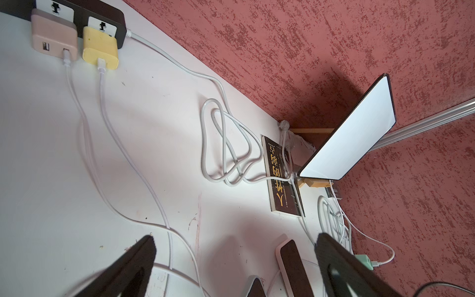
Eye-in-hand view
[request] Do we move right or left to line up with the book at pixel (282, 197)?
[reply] Right
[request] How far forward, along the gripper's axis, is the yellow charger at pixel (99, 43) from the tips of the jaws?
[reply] 224 millimetres
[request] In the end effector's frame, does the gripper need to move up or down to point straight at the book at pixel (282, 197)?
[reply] Down
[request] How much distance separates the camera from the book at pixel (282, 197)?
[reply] 442 millimetres
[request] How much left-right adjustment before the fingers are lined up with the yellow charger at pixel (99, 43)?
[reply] Left: 202 millimetres
